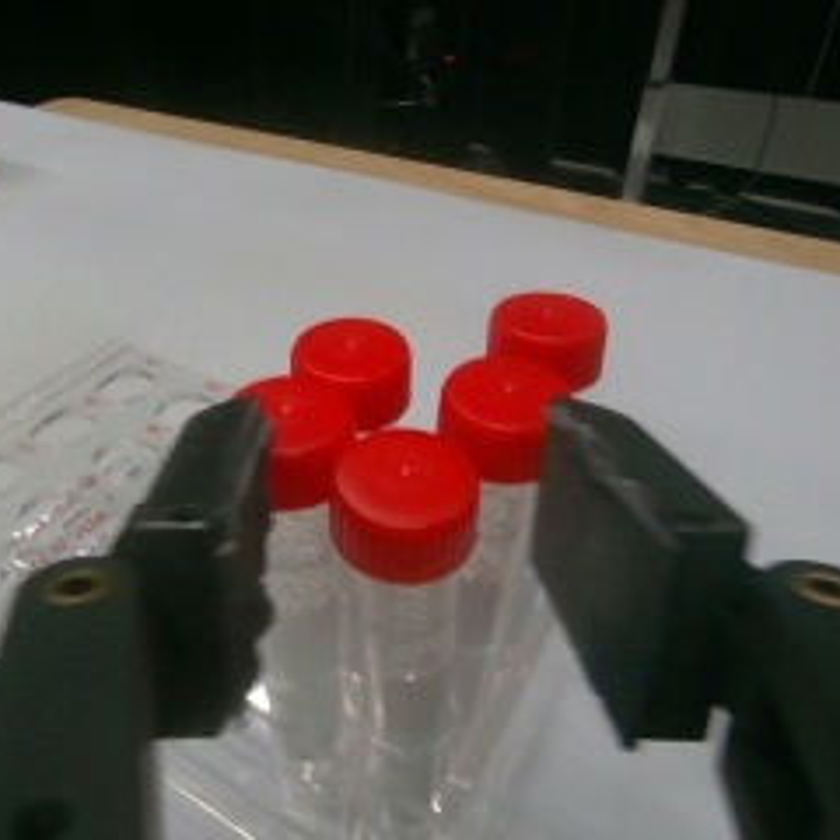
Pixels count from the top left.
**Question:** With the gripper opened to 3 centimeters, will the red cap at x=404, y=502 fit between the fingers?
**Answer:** Yes.

